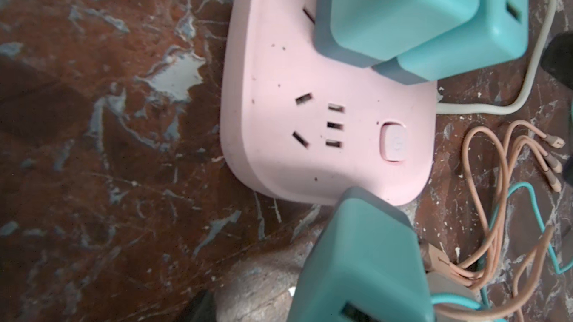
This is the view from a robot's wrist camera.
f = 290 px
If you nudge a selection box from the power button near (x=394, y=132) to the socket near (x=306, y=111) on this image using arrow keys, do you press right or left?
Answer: left
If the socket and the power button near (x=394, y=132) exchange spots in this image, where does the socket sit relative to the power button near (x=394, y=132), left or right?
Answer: right
